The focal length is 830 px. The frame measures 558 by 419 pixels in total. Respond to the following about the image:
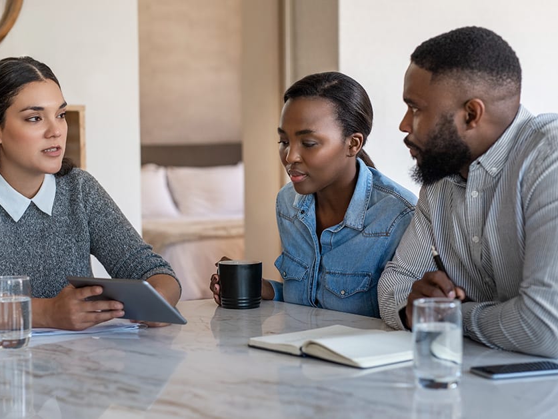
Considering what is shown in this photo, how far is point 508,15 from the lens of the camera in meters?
3.58

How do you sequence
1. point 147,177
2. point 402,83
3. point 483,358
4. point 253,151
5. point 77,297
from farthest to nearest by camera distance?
point 147,177 → point 253,151 → point 402,83 → point 77,297 → point 483,358

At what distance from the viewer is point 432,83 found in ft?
4.65

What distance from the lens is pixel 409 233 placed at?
62.4 inches

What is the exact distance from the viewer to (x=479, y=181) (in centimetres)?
143

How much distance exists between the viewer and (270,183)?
3878 millimetres

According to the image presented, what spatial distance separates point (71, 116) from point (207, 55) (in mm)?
3472

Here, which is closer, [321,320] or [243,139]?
[321,320]

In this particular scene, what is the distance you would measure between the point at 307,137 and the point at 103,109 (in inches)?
65.1

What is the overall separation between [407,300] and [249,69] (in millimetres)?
2660

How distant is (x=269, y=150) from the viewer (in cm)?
386

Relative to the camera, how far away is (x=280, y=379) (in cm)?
111

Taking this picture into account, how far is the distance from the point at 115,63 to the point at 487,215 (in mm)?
2251

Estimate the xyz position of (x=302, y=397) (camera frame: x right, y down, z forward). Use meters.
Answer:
(0.03, 0.23, 1.03)

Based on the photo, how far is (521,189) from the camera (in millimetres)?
1336

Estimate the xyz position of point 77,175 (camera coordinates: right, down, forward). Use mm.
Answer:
(-480, -80, 1948)

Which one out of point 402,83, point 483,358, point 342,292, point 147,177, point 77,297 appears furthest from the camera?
point 147,177

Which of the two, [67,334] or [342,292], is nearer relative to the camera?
[67,334]

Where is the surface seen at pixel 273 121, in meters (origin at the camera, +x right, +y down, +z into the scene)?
(-0.03, -0.40, 3.79)

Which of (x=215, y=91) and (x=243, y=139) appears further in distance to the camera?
(x=215, y=91)

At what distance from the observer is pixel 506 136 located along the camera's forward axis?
1423 millimetres

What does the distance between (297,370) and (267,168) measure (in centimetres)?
276

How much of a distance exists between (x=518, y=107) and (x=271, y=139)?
2435mm
